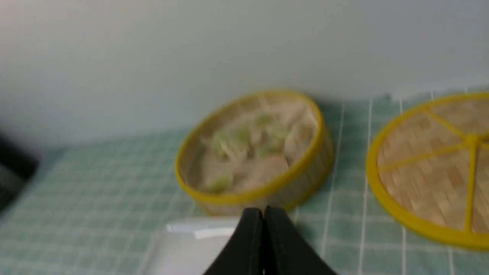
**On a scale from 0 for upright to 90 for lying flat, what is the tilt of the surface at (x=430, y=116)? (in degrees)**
79

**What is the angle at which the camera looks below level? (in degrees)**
36

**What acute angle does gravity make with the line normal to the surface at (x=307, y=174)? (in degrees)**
89

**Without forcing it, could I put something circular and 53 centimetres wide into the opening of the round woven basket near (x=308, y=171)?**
nope

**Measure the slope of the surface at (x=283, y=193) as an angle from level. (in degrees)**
87

